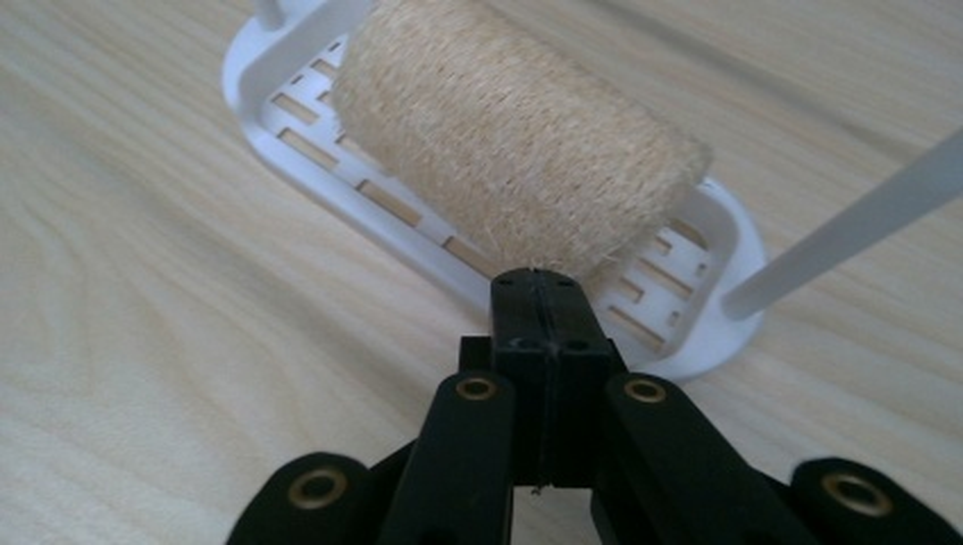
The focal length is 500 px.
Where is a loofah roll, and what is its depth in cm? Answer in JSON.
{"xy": [550, 166], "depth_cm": 10.4}
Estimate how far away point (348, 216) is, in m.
0.142
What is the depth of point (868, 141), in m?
0.165
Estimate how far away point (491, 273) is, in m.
0.138
